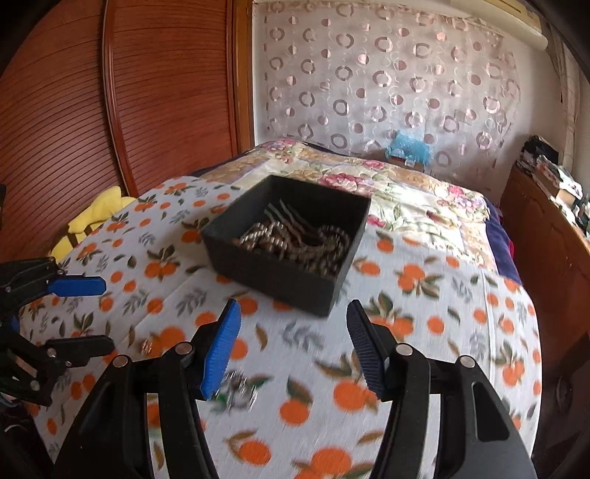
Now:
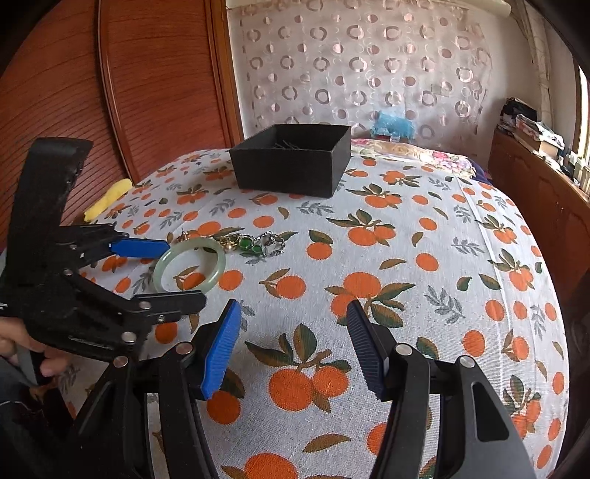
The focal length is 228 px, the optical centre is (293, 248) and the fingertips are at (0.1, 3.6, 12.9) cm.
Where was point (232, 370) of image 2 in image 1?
out of view
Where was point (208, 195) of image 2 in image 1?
[179, 272]
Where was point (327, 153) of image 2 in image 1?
[328, 280]
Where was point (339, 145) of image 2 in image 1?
[349, 253]
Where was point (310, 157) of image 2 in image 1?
[302, 278]
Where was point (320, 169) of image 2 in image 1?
[316, 291]
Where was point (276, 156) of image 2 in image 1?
[257, 261]
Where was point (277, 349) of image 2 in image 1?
out of view
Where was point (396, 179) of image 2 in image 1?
[414, 283]
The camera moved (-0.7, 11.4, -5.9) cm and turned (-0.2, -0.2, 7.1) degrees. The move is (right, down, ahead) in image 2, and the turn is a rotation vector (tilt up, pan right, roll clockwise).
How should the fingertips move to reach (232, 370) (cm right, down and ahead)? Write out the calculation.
Match in image 1: out of view, so can't triangulate
Depth ≈ 12.2 cm
Right of the camera ≈ -3.8 cm
Down from the camera ≈ 7.5 cm
From the fingertips = (right, down, depth) − fingertips = (-3.8, 7.5, 12.2) − (0.1, 3.6, 12.9) = (-3.9, 3.9, -0.7) cm
Is that point where the fingertips would close? no
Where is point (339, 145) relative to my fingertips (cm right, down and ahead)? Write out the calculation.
Match in image 1: (349, 253)
Lens distortion: too large to triangulate
Depth ≈ 23.7 cm
Right of the camera ≈ 5.2 cm
Down from the camera ≈ -11.8 cm
From the fingertips = (right, down, depth) − fingertips = (5.2, -11.8, 23.7) − (0.1, 3.6, 12.9) = (5.1, -15.4, 10.8) cm
Is that point where the fingertips would close? no
